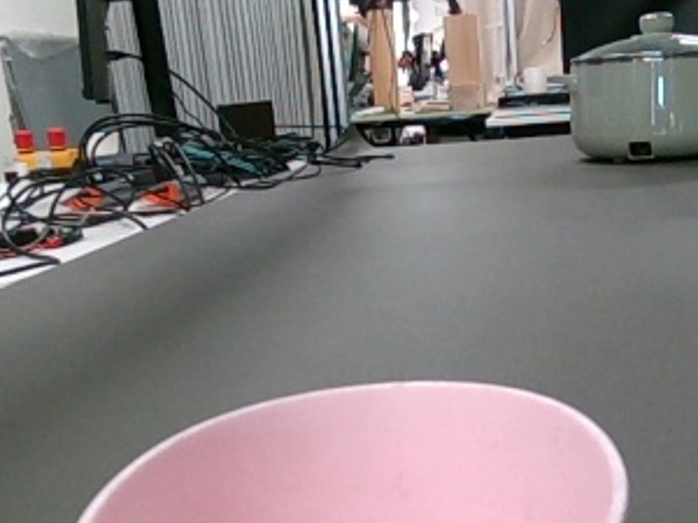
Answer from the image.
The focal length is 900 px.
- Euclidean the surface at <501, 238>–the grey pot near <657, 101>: 0.5 m
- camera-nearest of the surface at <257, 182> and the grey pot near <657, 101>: The grey pot near <657, 101>
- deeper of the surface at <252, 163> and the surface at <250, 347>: The surface at <252, 163>
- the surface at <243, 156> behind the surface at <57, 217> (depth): 0.3 m
